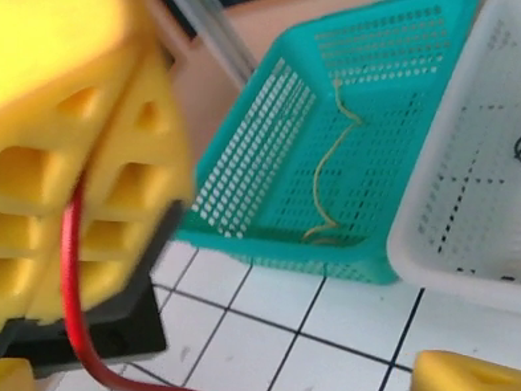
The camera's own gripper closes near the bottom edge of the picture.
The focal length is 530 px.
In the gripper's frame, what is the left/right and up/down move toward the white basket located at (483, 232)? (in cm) Right: 23.0 cm; down: 15.6 cm
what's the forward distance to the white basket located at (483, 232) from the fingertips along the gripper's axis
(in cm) ~31.1 cm
